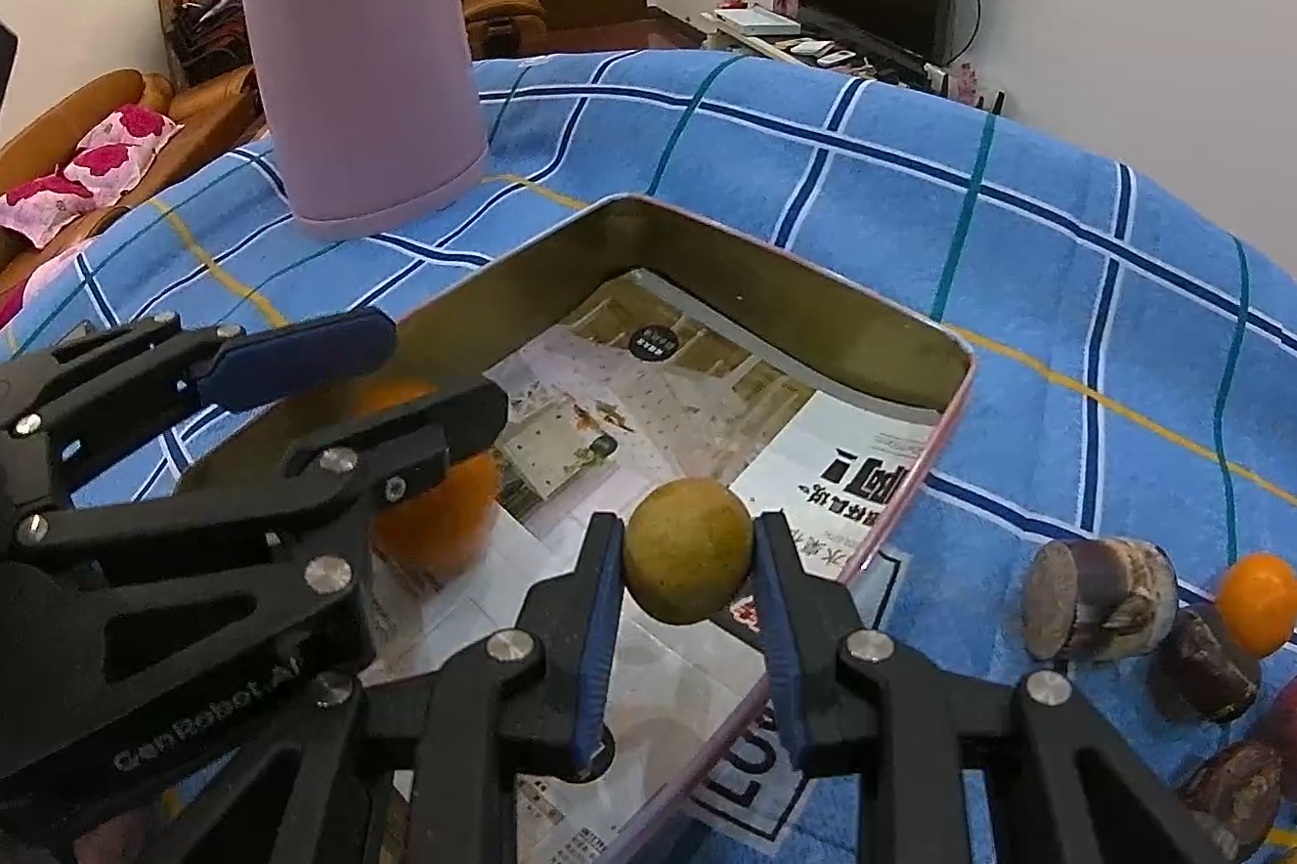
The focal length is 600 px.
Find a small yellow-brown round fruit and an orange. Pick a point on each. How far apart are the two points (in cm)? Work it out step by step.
Small yellow-brown round fruit: pixel (688, 535), depth ≈ 10.6 cm
Orange: pixel (439, 531), depth ≈ 14.1 cm
Offset in the image plane ≈ 6.4 cm
Depth offset = 14.1 − 10.6 = 3.5 cm
Total distance = √(offset in the image plane² + depth offset²) = √(6.4² + 3.5²) = 7.3 cm
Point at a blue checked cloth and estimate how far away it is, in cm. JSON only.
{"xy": [1166, 389], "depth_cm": 20.9}
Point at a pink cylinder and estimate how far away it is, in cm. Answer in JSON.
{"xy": [358, 36], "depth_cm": 23.6}
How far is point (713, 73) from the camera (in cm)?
31.6
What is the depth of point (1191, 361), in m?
0.21
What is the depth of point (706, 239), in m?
0.22
